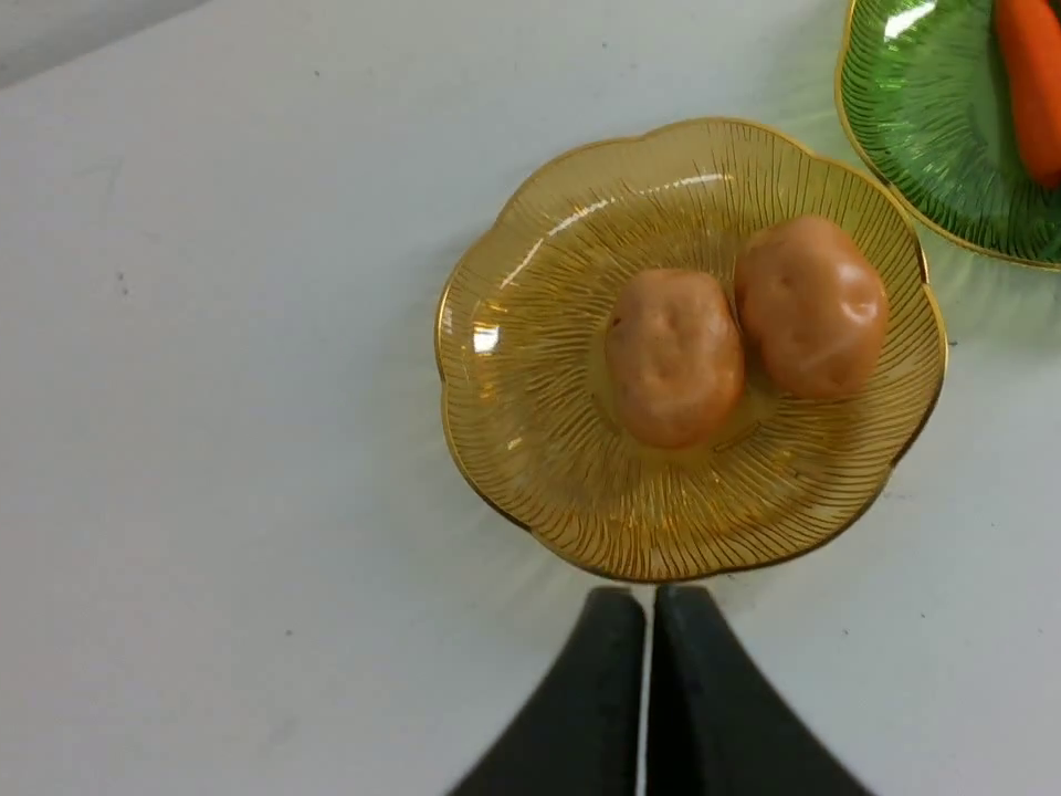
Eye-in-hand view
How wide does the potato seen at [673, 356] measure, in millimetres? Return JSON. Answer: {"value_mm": 64}
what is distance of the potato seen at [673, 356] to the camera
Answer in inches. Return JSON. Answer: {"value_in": 17.8}
